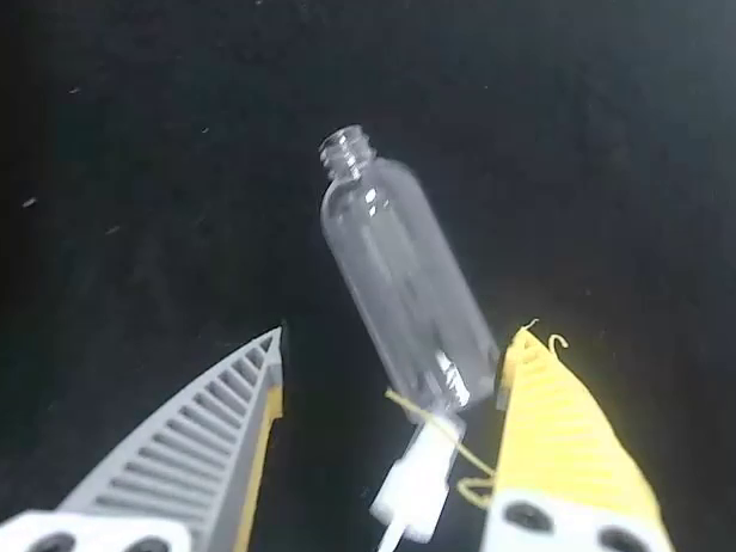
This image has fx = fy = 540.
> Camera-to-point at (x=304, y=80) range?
approximately 26 cm
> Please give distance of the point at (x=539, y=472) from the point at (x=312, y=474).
approximately 13 cm
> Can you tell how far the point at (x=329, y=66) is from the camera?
approximately 27 cm
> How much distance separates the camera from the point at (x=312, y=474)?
approximately 20 cm
